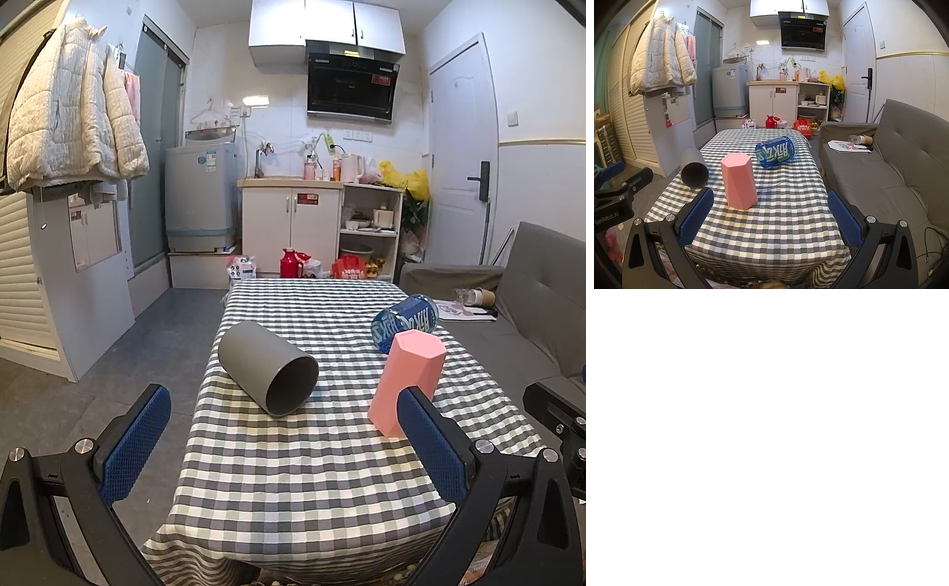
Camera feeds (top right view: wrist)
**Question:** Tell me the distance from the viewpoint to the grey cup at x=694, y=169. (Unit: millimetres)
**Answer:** Roughly 335 millimetres.

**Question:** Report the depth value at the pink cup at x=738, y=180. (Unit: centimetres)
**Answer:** Roughly 22.0 centimetres.

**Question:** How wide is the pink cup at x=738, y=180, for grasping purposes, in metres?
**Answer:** Roughly 0.055 metres.

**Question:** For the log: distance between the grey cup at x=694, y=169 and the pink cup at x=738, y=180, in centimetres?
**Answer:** Roughly 19.8 centimetres.

